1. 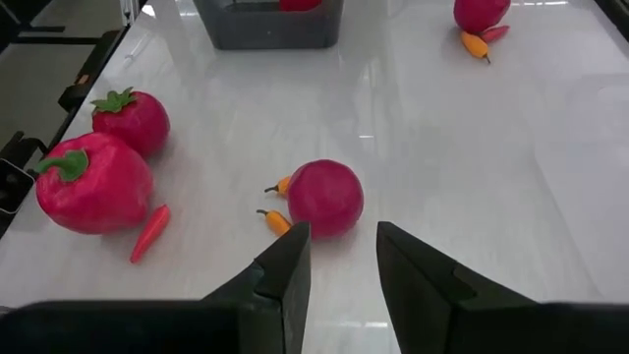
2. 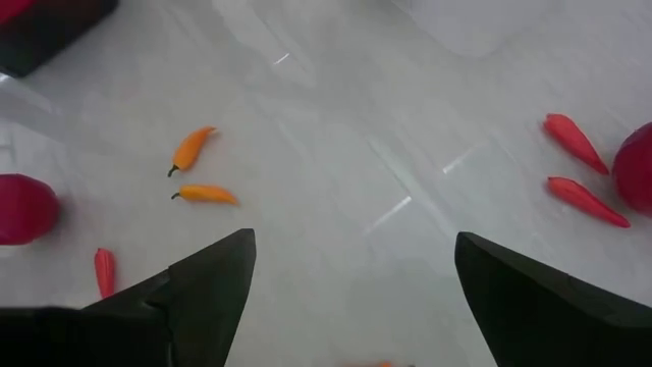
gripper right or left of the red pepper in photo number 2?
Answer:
Left
